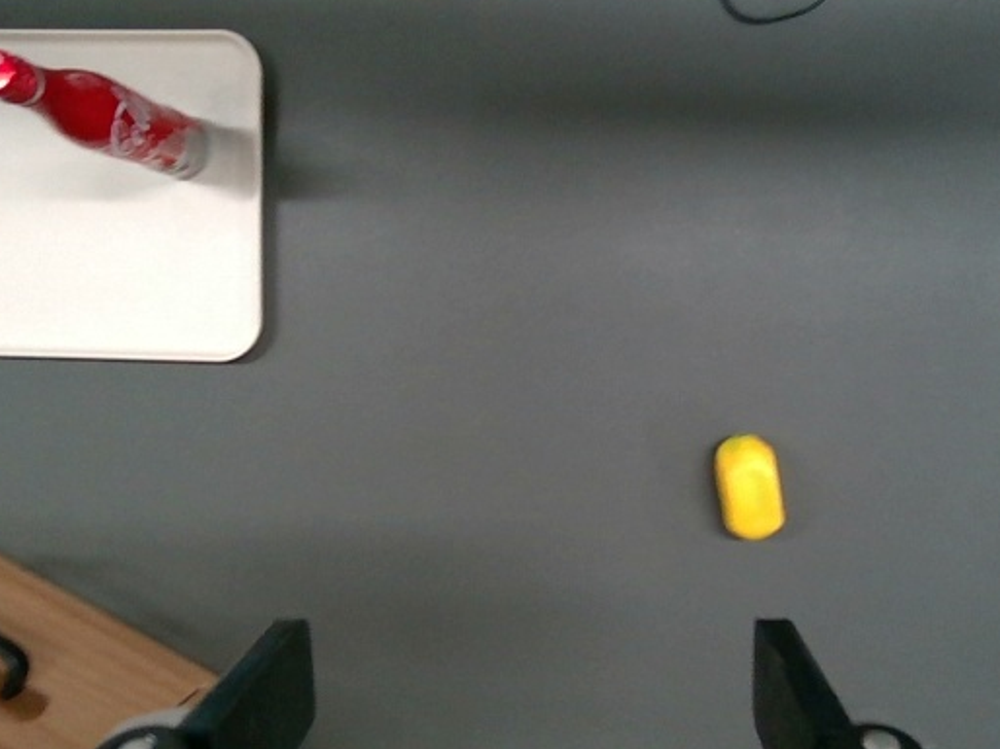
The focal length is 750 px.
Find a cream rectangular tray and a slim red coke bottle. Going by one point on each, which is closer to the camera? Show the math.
Cream rectangular tray: at (80, 253), depth ≈ 62.1 cm
Slim red coke bottle: at (92, 111), depth ≈ 48.6 cm
Comparison: 48.6 < 62.1
Answer: slim red coke bottle
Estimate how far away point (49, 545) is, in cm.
63.8
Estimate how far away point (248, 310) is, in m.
0.616
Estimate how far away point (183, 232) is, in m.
0.616
